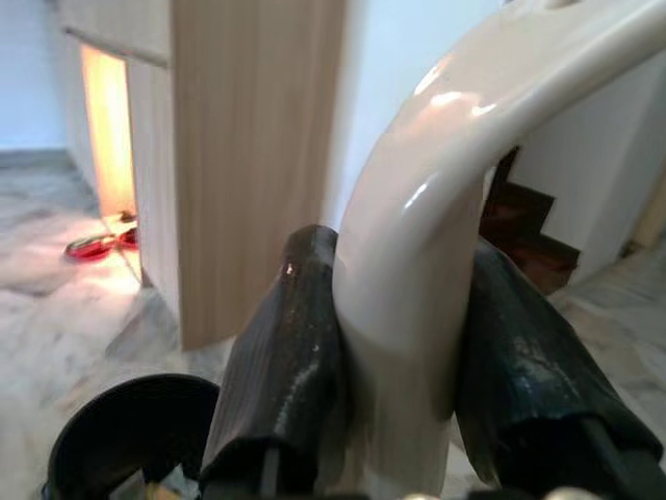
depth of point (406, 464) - 7.4 cm
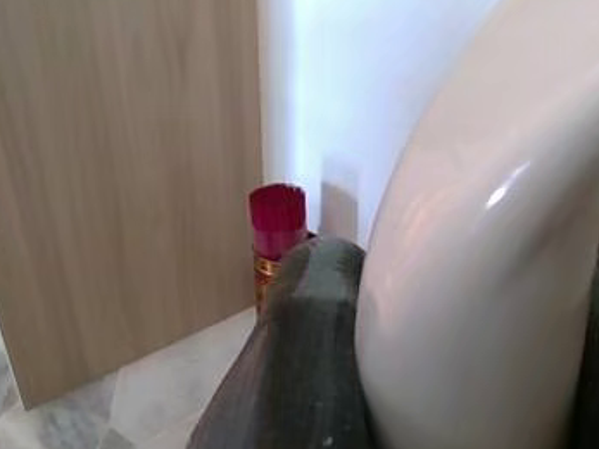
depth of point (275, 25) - 104.7 cm
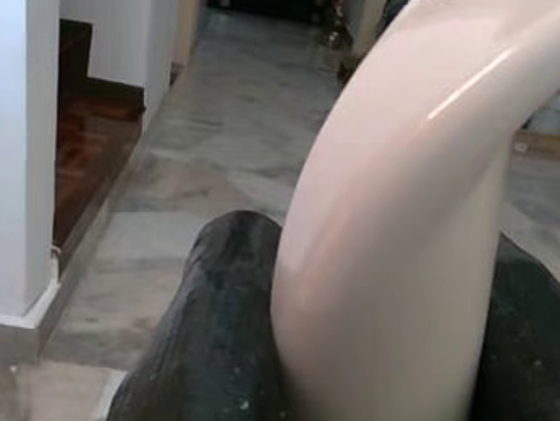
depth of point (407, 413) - 6.2 cm
